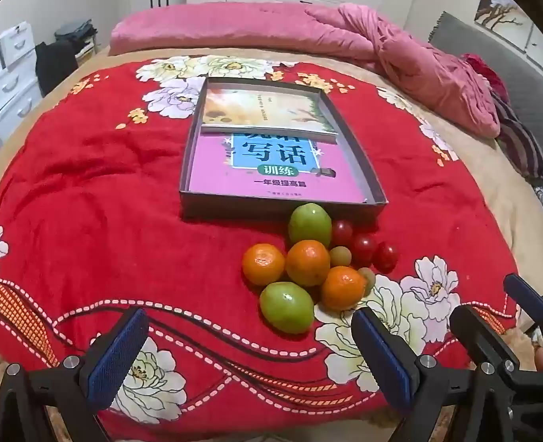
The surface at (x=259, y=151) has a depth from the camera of 32 cm.
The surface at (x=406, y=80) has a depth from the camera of 60 cm.
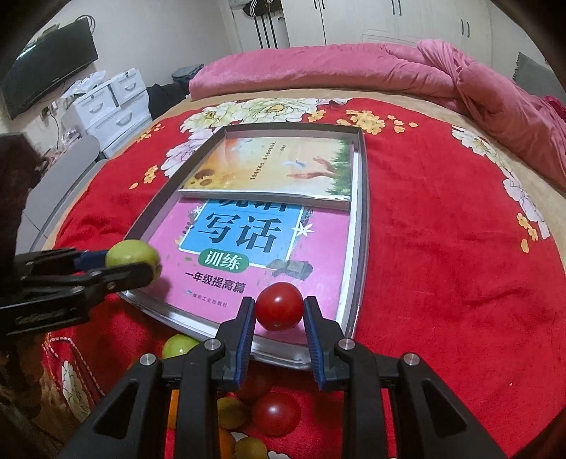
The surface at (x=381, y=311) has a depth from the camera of 14 cm.
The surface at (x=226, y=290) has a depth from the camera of 17 cm.
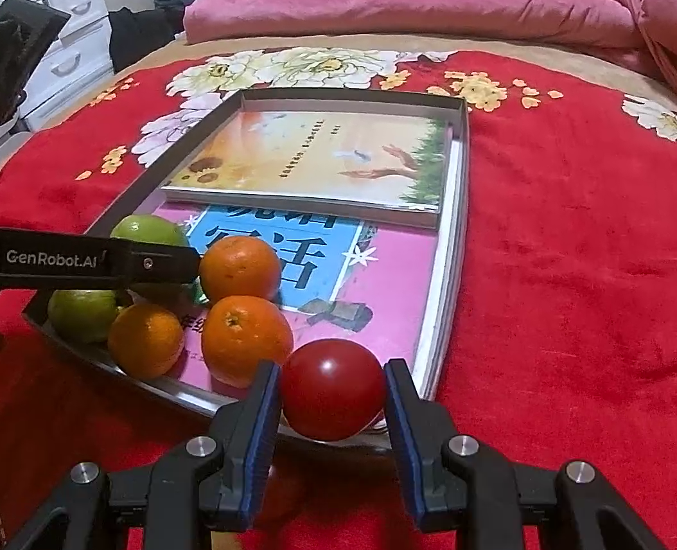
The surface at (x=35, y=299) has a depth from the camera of 19 cm.
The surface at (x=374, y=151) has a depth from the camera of 29 cm.
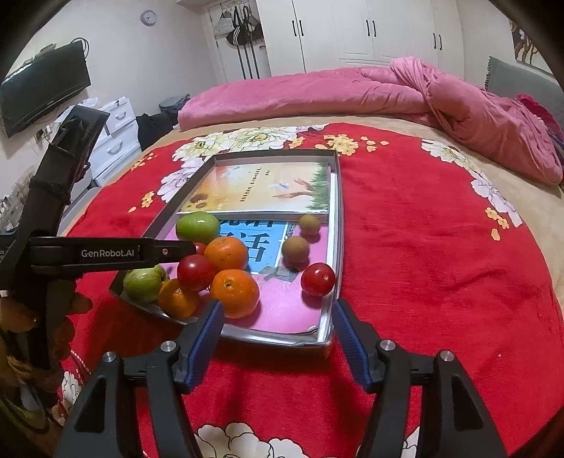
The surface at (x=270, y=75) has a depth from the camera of 243 cm.
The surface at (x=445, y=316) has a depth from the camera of 14 cm.
